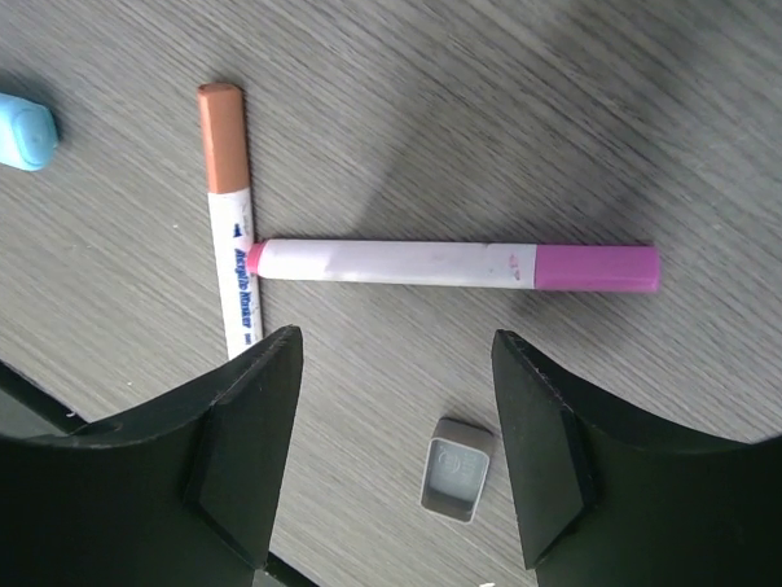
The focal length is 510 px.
Prompt: Based on this wrist cam shot, is the pale blue tube left of where the TCP is now? True or false?
Response: true

Prompt: How far in the gripper's pointing direction does the pale blue tube lie beyond the fingertips? A rough figure will do.
Response: Measured along the approach axis, the fingertips are short of the pale blue tube by 6 cm.

